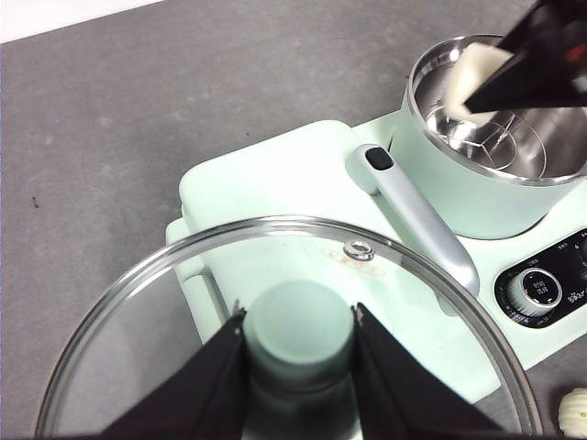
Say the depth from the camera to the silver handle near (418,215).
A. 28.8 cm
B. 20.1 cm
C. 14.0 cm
A
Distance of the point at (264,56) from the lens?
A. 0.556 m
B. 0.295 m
A
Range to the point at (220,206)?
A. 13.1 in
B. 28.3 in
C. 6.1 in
A
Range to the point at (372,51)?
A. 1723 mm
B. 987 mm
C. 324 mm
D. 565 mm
D
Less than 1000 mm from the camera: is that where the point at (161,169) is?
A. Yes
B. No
A
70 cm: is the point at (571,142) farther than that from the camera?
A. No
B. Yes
A
